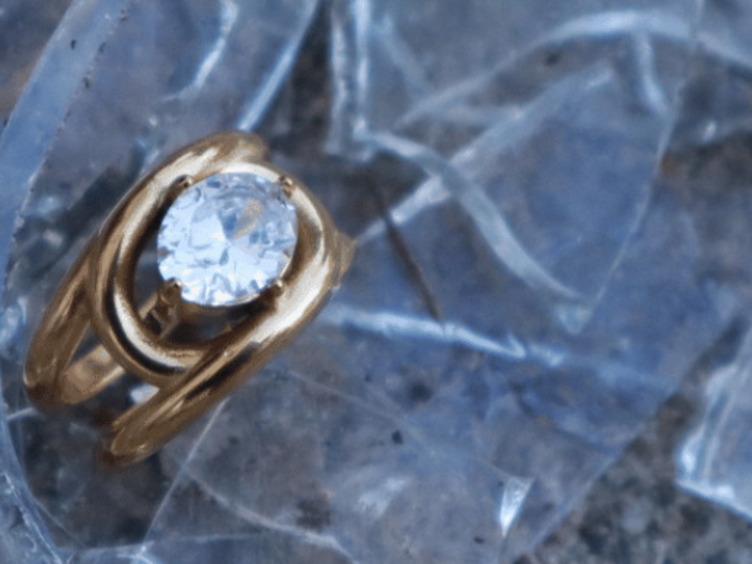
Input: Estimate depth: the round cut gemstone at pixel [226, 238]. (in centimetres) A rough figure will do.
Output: Approx. 15 centimetres
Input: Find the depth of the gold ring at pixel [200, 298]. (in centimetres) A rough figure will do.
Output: Approx. 15 centimetres
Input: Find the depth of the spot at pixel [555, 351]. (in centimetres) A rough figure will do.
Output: Approx. 18 centimetres
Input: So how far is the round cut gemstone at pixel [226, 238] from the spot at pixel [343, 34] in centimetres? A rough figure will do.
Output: Approx. 3 centimetres
